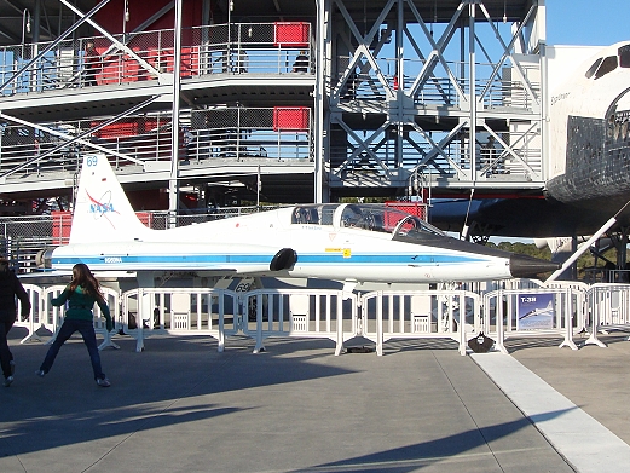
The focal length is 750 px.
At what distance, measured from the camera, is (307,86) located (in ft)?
75.0

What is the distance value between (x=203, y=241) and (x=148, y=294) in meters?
3.37

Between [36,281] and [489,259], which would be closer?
[489,259]

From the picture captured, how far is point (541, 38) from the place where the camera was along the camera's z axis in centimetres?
2492

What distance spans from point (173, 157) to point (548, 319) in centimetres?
1331

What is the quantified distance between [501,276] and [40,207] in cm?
2453

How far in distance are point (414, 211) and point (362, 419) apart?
14519 millimetres

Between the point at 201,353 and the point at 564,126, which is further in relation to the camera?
the point at 564,126

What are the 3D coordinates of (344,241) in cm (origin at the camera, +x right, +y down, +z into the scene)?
(55, 9, 1411)

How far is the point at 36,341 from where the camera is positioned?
13.8 meters

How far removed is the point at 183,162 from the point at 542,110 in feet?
39.7

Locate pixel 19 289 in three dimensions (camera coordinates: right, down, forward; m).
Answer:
(-3.60, 0.65, 9.49)

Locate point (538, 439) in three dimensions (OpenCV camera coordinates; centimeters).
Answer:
(189, 171, 632)

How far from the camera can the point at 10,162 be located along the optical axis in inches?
1113

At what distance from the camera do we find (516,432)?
659 centimetres

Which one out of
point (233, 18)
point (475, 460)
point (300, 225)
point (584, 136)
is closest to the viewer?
point (475, 460)

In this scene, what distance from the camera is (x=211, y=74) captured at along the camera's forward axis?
23.2 m

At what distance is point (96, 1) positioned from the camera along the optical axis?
28.2m

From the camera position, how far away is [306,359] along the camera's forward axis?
11.5 metres

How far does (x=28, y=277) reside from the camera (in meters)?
19.0

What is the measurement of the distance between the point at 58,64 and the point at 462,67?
14573 mm

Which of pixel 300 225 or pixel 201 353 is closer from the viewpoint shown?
pixel 201 353

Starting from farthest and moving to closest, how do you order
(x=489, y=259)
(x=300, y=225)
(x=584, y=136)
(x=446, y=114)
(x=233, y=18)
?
1. (x=233, y=18)
2. (x=446, y=114)
3. (x=584, y=136)
4. (x=300, y=225)
5. (x=489, y=259)
